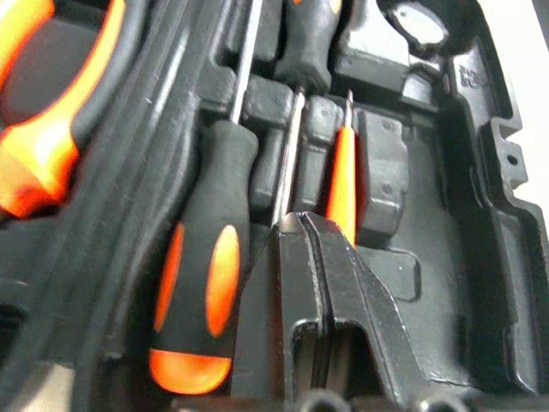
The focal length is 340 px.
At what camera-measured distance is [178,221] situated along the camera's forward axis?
3.94 inches

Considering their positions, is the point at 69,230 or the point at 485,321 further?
the point at 485,321

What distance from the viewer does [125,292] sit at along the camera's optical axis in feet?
0.276

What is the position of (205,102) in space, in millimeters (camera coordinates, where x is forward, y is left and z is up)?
(114, 23, 35)

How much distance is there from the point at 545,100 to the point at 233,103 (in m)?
0.204

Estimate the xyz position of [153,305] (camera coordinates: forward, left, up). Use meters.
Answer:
(0.091, 0.032, -0.027)

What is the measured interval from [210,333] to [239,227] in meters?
0.030

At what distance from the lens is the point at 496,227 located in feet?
0.416

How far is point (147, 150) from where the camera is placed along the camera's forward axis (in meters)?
0.096

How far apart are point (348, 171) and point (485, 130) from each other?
0.070 m

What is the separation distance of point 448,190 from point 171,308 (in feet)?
0.399

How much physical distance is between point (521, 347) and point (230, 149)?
0.374ft

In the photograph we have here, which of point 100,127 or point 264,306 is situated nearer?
point 264,306

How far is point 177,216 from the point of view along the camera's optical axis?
3.98 inches

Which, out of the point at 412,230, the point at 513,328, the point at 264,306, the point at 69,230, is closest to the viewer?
the point at 264,306

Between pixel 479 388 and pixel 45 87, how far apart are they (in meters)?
0.172

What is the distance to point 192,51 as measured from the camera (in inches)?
4.60

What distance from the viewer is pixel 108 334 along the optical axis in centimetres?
7.7

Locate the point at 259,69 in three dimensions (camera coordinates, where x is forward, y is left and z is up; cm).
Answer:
(13.7, 0.5, 5.6)

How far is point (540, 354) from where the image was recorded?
10.7cm

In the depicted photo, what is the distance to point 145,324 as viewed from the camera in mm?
88

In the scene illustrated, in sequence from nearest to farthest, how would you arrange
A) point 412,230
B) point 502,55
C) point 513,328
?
point 513,328 → point 412,230 → point 502,55

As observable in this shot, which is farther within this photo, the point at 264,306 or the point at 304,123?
the point at 304,123
